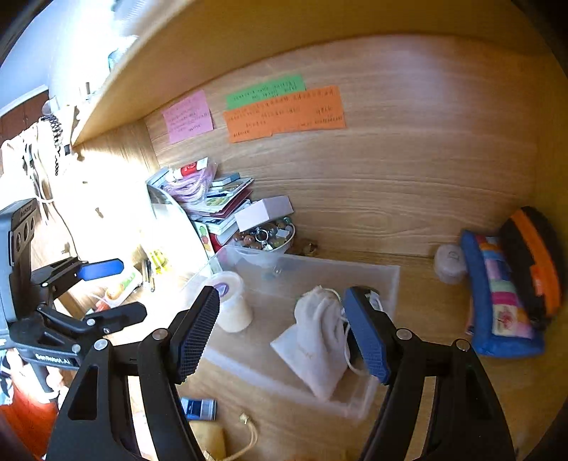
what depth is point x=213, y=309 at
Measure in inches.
roughly 4.1 in
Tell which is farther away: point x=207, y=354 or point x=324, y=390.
point x=207, y=354
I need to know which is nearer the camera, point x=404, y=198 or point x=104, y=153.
point x=404, y=198
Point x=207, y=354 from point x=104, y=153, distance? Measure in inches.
roughly 18.8 in
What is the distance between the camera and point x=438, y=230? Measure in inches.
roughly 11.3 in
